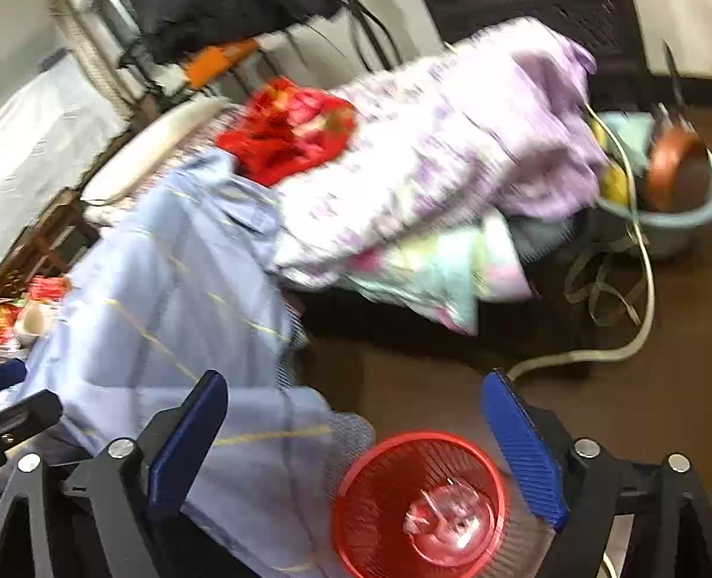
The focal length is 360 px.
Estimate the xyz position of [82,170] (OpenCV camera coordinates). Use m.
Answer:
(-2.543, -1.073, 2.508)

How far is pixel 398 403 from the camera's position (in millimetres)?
654

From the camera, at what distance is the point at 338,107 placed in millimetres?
851

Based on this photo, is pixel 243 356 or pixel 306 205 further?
pixel 306 205

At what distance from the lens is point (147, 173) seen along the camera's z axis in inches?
45.43

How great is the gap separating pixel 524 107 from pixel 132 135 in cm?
368.2

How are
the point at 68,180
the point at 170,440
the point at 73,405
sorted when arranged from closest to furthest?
1. the point at 170,440
2. the point at 73,405
3. the point at 68,180

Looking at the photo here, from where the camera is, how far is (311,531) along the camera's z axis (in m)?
0.335

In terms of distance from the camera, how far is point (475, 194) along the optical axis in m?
0.358

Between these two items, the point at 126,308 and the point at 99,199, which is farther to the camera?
the point at 99,199

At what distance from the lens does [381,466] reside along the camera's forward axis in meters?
0.433

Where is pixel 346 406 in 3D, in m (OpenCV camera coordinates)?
(-0.019, 0.236, 0.702)

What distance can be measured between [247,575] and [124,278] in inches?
14.27

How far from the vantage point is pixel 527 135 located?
289 millimetres

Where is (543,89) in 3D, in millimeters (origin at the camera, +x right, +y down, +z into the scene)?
(206, -216, 313)

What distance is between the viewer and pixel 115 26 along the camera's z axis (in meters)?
1.872

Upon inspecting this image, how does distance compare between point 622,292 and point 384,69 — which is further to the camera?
point 384,69

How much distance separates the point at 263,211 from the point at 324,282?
168 millimetres

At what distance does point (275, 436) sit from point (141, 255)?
259 millimetres

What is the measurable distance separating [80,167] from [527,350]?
143.48 inches

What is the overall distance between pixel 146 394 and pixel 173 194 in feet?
1.264

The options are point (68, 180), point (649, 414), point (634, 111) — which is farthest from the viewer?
point (68, 180)

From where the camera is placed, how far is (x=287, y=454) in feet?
1.182
